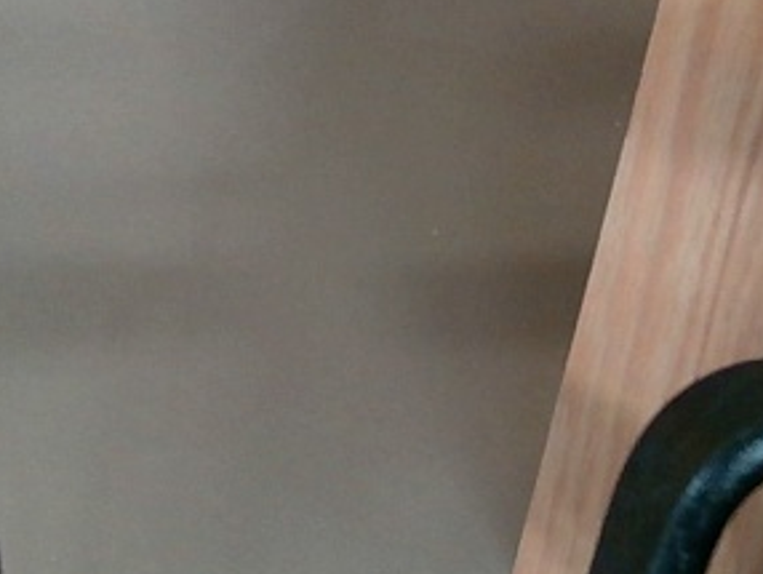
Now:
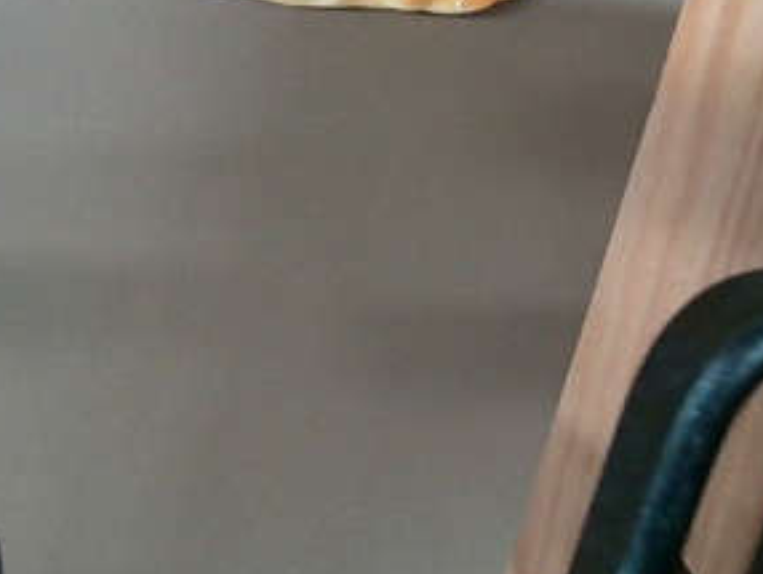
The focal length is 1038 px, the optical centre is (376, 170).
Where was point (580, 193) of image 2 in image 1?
[310, 147]
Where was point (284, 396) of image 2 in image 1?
[12, 381]
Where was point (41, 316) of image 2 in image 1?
out of view
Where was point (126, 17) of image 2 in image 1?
out of view
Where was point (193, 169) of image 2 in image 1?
out of view
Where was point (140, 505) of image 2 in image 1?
out of view
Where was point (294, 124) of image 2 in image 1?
out of view
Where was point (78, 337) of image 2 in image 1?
out of view
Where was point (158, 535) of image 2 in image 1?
out of view
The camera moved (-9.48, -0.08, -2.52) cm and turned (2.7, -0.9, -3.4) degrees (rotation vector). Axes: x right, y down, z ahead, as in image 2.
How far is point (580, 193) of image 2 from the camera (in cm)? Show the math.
Same point in image 1: (310, 147)
Lens distortion: small
Corrected for the turn = (310, 147) rotated by (-2.7, 0.9, 3.4) degrees = (326, 193)
Shift in x = 326 − 580 = -254 px
Pixels from centre = 326 − 376 = -50 px
Depth = (focal length × move right − pixels from centre × move ahead) ÷ shift = (1038 × (-9.48) − (-50) × (-2.52)) ÷ (-254) = (-9840.24 − 126) ÷ (-254) = -9966.24 ÷ (-254) = 39.2 cm
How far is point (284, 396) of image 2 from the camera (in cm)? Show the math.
Same point in image 1: (12, 381)
Lens distortion: small
Corrected for the turn = (12, 381) rotated by (-2.7, 0.9, 3.4) degrees = (13, 409)
Shift in x = 13 − 284 = -271 px
Pixels from centre = 13 − 376 = -363 px
Depth = (focal length × move right − pixels from centre × move ahead) ÷ shift = (1038 × (-9.48) − (-363) × (-2.52)) ÷ (-271) = (-9840.24 − 914.76) ÷ (-271) = -10755 ÷ (-271) = 39.7 cm
